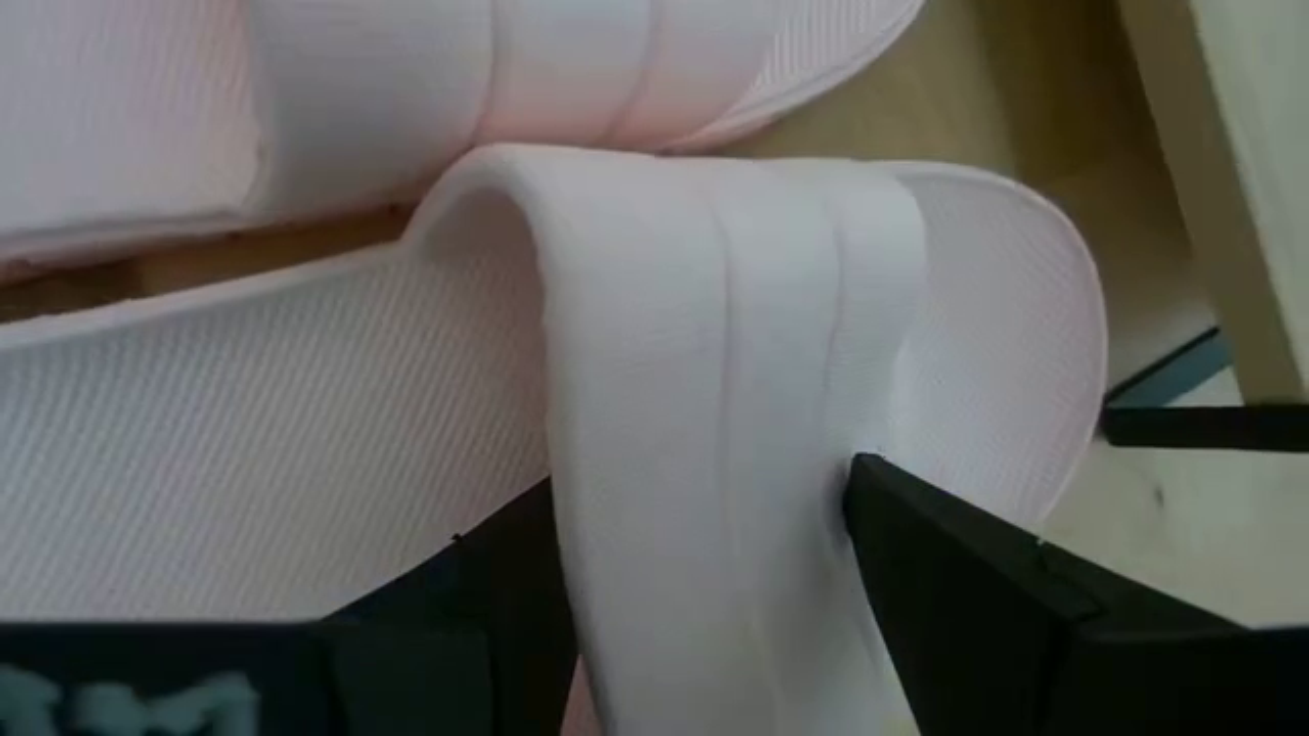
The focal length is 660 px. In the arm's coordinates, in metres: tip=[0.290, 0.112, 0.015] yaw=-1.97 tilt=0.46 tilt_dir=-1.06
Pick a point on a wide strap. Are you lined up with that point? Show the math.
Wide strap: pixel (716, 411)
Where the gripper would land: (720, 483)
Offset right in the picture: about -0.009 m
Offset up in the picture: about 0.013 m
Picture right, in the arm's axes = (cos(yaw), sin(yaw)) = (cos(-1.97), sin(-1.97)) = (-0.389, -0.921)
Picture up, in the arm's axes = (-sin(yaw), cos(yaw)) = (0.921, -0.389)
Move = offset right * picture right + offset up * picture up = -0.009 * (-0.389, -0.921) + 0.013 * (0.921, -0.389) = (0.015, 0.003) m
Goal = tip + move = (0.290, 0.112) + (0.015, 0.003) = (0.305, 0.115) m
Distance to move = sqrt(0.015^2 + 0.003^2) = 0.015 m
Lined up (within 0.02 m)? 0.015 < 0.02, so yes
